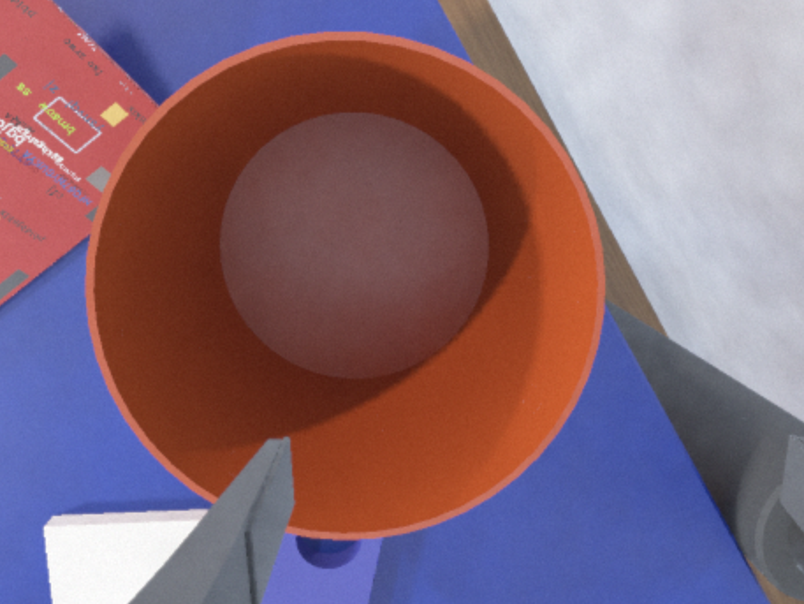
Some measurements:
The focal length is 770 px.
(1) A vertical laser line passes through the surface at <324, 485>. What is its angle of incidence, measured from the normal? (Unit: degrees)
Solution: 87
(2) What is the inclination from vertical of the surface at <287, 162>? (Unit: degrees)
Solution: 90
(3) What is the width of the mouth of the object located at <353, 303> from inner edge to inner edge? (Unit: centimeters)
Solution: 17.0
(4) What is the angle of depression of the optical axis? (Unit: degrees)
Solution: 78
